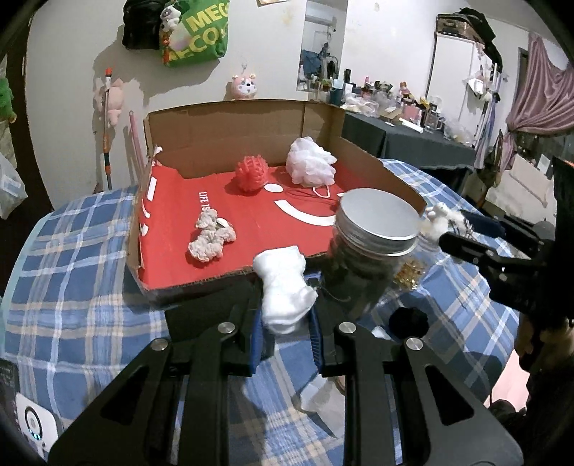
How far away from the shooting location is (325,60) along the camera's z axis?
1075 millimetres

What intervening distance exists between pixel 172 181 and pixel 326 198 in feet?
0.849

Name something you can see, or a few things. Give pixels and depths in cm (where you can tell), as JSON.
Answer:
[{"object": "cardboard box", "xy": [229, 129], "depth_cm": 35.3}, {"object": "grey-pink scrunchie", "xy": [211, 239], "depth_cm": 24.3}, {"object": "red spiky ball", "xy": [250, 174], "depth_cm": 32.4}, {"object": "white mesh puff", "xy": [310, 166]}, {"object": "white cotton wad", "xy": [283, 290], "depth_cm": 9.9}]

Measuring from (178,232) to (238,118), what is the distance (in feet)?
0.728

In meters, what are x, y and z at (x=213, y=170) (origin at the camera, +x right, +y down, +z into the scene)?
(-0.135, -0.110, 0.390)

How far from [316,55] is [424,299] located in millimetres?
1412

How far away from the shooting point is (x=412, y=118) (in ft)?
4.073

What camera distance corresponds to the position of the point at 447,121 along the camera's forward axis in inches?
45.74

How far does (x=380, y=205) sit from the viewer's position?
0.448ft

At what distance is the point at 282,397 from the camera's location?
0.143 meters

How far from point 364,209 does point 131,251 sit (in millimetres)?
189

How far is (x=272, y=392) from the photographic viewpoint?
0.145m

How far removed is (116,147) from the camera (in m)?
0.926

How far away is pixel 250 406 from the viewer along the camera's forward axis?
0.134 metres

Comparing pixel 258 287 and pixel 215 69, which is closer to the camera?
pixel 258 287

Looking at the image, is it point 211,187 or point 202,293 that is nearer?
point 202,293

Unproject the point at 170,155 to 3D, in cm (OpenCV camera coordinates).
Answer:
(-19.9, -12.9, 33.4)

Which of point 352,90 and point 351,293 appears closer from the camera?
point 351,293
